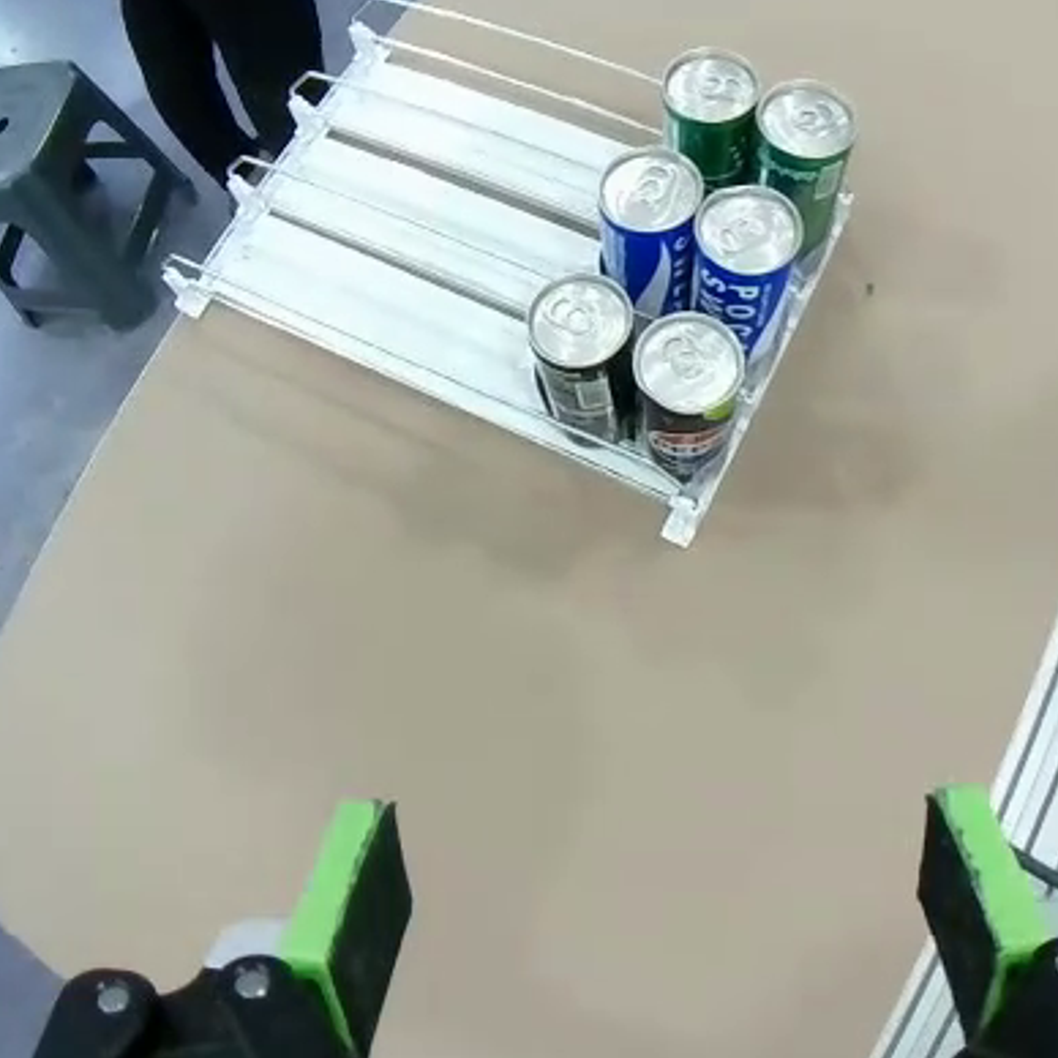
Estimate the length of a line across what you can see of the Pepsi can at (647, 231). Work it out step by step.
True span ≈ 4.4 cm
Opposite edges: (603, 231), (693, 231)
Span in pixels = 693 − 603 = 90 px
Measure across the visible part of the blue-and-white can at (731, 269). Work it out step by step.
True span ≈ 4.4 cm
Opposite edges: (699, 269), (792, 269)
Span in pixels = 792 − 699 = 93 px
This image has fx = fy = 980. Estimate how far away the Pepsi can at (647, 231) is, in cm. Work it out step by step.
Depth = focal length × true span ÷ span in pixels = 980 × 4.4 ÷ 90 = 47.9 cm
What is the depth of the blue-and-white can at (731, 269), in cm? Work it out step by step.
Depth = focal length × true span ÷ span in pixels = 980 × 4.4 ÷ 93 = 46.4 cm
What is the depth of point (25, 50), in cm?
179.3
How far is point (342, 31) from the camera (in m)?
1.80
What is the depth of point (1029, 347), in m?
0.60
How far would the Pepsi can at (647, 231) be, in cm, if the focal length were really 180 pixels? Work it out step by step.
Depth = focal length × true span ÷ span in pixels = 180 × 4.4 ÷ 90 = 8.8 cm
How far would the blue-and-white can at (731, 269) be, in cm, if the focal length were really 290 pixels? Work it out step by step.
Depth = focal length × true span ÷ span in pixels = 290 × 4.4 ÷ 93 = 13.7 cm
